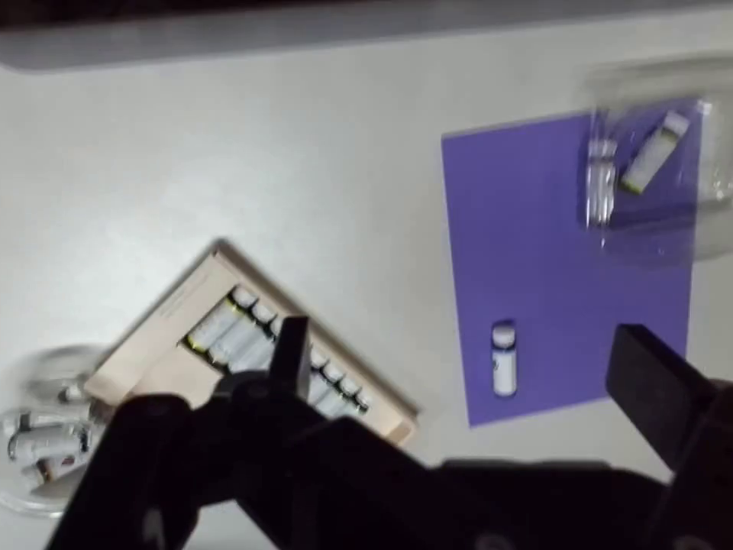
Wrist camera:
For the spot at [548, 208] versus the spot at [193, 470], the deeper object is the spot at [548, 208].
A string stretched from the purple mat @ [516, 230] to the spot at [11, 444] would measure 51 cm.
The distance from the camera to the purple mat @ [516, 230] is 56 cm.
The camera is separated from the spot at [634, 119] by 54 cm.
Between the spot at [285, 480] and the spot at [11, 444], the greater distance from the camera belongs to the spot at [11, 444].
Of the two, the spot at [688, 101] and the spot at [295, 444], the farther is the spot at [688, 101].
